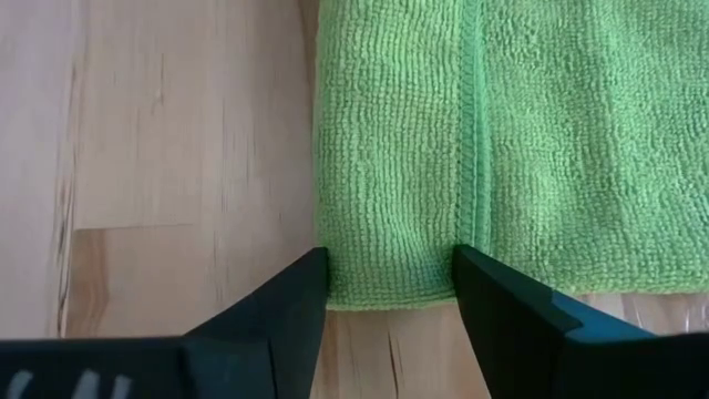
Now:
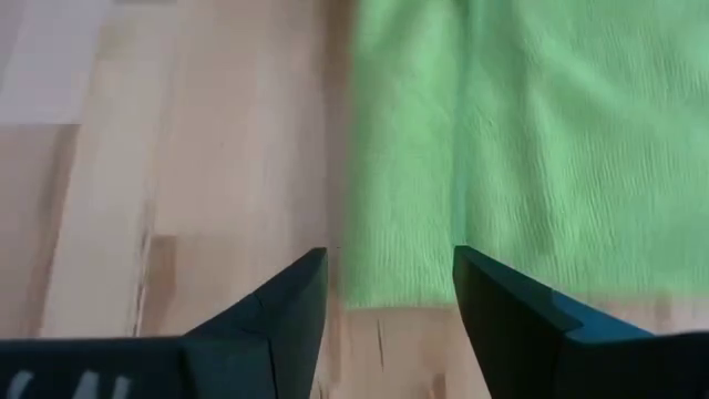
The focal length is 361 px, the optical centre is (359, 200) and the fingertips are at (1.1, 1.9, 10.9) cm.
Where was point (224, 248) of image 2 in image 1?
[170, 242]
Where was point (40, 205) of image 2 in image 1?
out of view
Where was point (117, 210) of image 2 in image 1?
[29, 202]
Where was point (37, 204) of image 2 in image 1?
out of view
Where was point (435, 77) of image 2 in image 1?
out of view
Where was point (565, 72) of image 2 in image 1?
out of view
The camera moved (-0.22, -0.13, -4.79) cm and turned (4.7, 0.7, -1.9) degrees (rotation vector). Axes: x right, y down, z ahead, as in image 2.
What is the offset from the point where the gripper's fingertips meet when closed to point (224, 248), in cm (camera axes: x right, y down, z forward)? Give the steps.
Match in image 1: (170, 242)
Lens distortion: small
Without the rotation = (170, 242) rotated by (-4.7, -0.7, 1.9) degrees = (160, 266)
Parallax in x = 160 - 224 = -64 px
Pixels from centre = 160 - 359 = -199 px
Depth = (focal length · move right - pixels from centre · move ahead) / parallax = (361 · (-0.22) - (-199) · (-4.79)) / (-64) = (-79.42 - 953.21) / (-64) = -1032.63 / (-64) = 16.1 cm
Right of the camera = (x - centre x) · depth / focal length = (224 - 359) · 16.1 / 361 = -6.0 cm
Down from the camera = (y - centre y) · depth / focal length = (248 - 200) · 16.1 / 361 = 2.1 cm
From the fingertips = (right, down, depth) - fingertips = (-6.0, 2.1, 16.1) - (1.1, 1.9, 10.9) = (-7.1, 0.2, 5.2) cm
Between the fingers? no
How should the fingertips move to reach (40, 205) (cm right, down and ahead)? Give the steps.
Match in image 1: out of view, so can't triangulate
Estimated depth ≈ 16.9 cm
Right of the camera ≈ -15.2 cm
Down from the camera ≈ 0.2 cm
From the fingertips = (right, down, depth) - fingertips = (-15.2, 0.2, 16.9) - (1.1, 1.9, 10.9) = (-16.3, -1.7, 6.0) cm
Between the fingers? no
